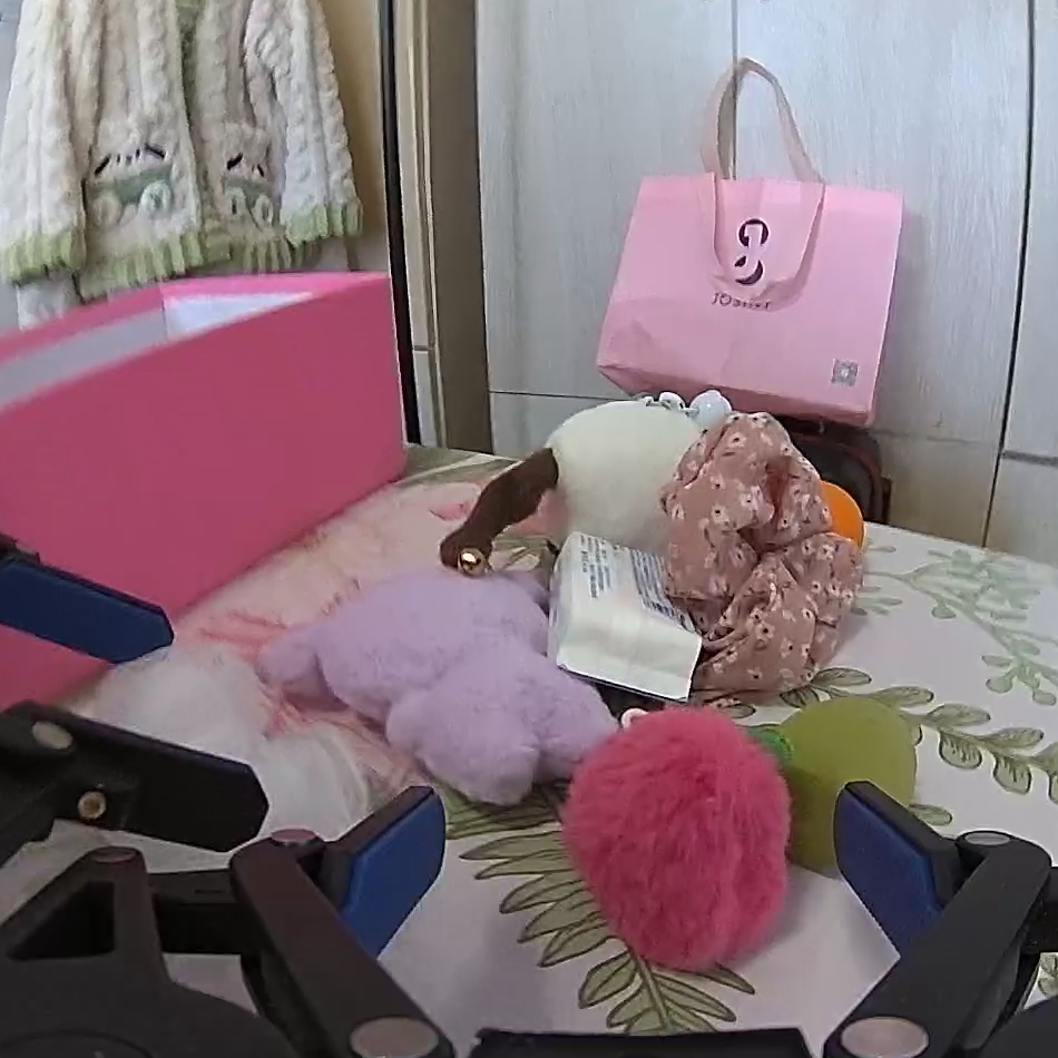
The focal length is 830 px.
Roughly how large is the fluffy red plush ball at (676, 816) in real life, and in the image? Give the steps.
Actual size: about 5.4 cm
Opposite edges: (626, 727), (750, 946)
Apparent size = sqrt((750 - 626)^2 + (946 - 727)^2) = 252 px
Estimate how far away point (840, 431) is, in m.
0.903
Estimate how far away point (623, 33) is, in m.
0.847
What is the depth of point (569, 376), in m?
1.102
